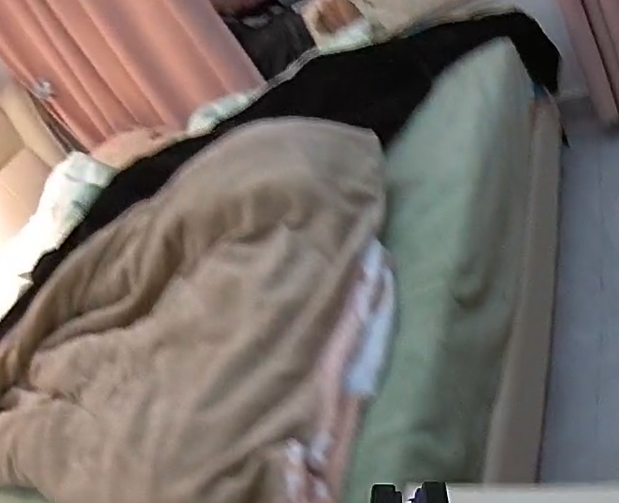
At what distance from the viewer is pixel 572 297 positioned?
1.08 metres

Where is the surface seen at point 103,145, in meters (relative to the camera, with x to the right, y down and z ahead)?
(-0.825, -0.442, 2.180)

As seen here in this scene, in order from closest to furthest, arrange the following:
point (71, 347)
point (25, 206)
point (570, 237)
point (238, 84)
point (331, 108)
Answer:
point (71, 347), point (331, 108), point (570, 237), point (238, 84), point (25, 206)

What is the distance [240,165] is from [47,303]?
0.41m

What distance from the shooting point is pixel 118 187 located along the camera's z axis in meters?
0.93

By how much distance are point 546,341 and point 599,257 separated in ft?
1.25

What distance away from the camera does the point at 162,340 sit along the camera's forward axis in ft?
2.21

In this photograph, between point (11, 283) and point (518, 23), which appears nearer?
point (518, 23)

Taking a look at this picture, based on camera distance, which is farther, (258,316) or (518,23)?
(518,23)

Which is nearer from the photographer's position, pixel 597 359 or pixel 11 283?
pixel 597 359

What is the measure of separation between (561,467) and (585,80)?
1086 mm

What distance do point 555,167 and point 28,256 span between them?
136.4cm

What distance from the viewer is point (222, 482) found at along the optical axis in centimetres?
45.9

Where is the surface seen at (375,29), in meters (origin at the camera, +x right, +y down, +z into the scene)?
(0.154, -0.594, 1.447)

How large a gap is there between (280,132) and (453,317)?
1.171 feet

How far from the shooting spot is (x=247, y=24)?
208.2cm

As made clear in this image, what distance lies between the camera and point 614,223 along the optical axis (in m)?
1.18

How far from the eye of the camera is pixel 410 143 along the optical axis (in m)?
0.95

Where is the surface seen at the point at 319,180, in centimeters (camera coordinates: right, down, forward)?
(1.1, -8.9, 72.1)

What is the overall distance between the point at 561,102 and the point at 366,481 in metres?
1.48

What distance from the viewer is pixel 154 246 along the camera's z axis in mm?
784

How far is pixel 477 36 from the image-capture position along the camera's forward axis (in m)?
1.16

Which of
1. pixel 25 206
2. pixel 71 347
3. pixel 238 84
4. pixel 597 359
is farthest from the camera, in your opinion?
pixel 25 206
